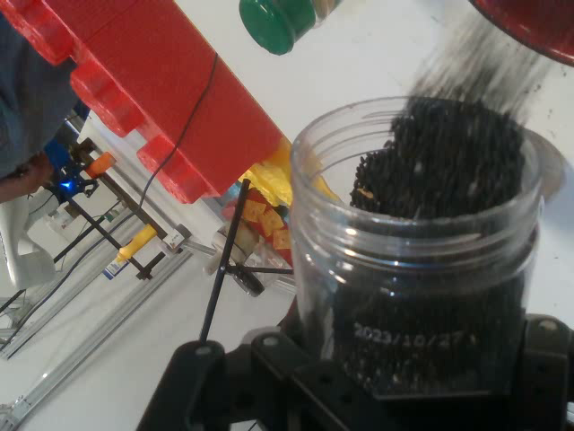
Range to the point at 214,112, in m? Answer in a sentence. Measured from the camera, the point at 214,112 is 0.86 m away.
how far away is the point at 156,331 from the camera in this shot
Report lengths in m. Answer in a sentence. The range from the camera to the point at 156,331 is 2.43 m.
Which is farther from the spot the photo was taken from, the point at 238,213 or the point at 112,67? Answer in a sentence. As for the point at 238,213 and the point at 112,67, the farther away is the point at 238,213.
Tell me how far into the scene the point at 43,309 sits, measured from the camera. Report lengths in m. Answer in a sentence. Seen from the camera, the point at 43,309 lies at a depth of 3.55 m.
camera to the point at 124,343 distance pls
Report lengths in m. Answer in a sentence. The distance between the lens and the point at 124,343 is 2.56 m.
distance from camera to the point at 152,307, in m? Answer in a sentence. The distance between the lens and the point at 152,307 is 2.62 m.
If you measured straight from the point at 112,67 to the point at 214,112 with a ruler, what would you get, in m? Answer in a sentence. The actual distance between the point at 112,67 and the point at 214,112 is close to 0.16 m.
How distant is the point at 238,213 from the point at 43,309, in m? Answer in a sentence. distance from the point at 43,309 to the point at 238,213 is roughly 2.94 m
